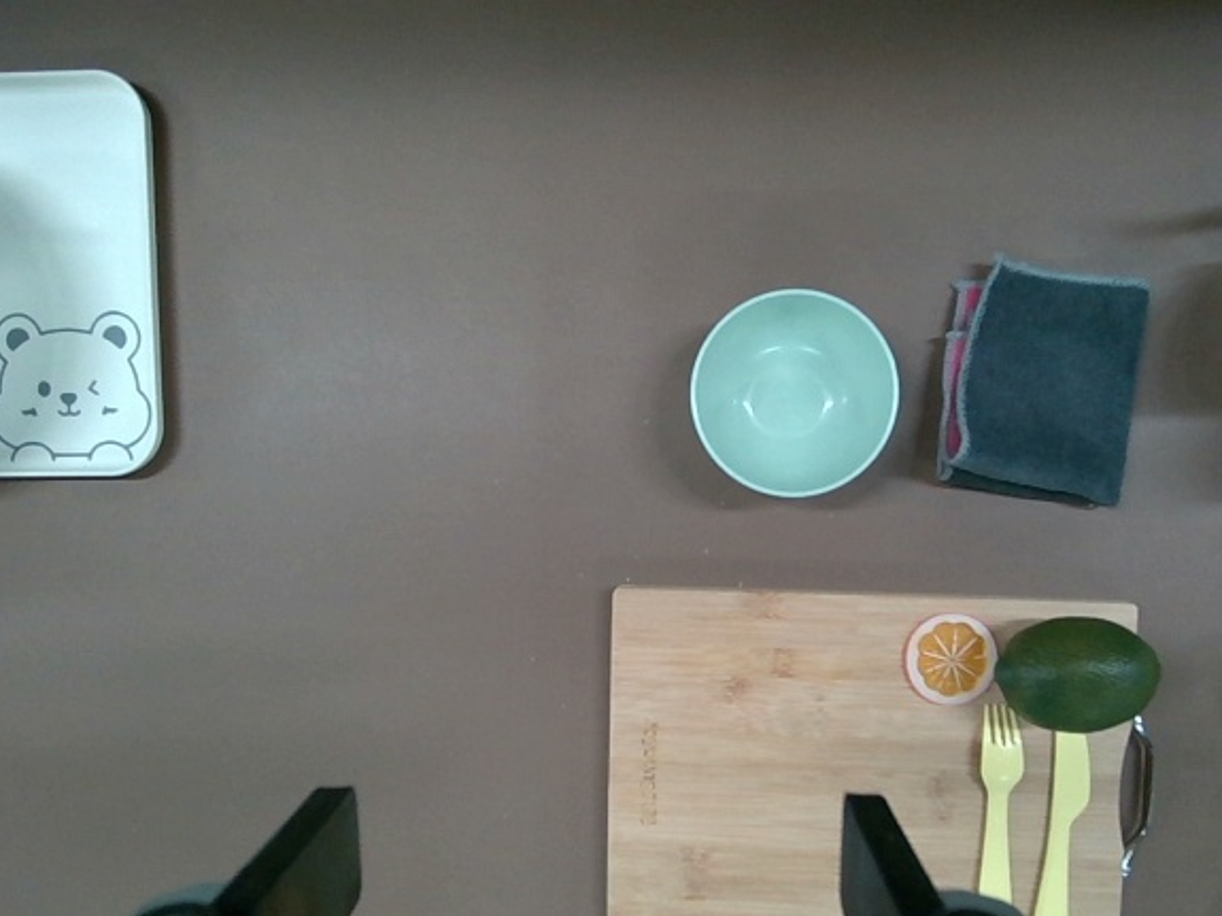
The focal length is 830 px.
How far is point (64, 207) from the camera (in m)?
0.548
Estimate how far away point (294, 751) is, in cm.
56.3
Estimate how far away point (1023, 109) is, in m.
0.510
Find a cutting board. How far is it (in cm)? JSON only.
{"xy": [764, 706], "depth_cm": 52.5}
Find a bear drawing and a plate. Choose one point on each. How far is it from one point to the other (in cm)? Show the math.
Bear drawing: at (69, 392), depth ~ 55.5 cm
Plate: at (69, 341), depth ~ 55.3 cm
Gap across the image ~ 3.4 cm
Depth gap = 55.5 - 55.3 = 0.2 cm
Straight-line distance = sqrt(gap across the image**2 + depth gap**2) = sqrt(3.4**2 + 0.2**2) = 3.4 cm
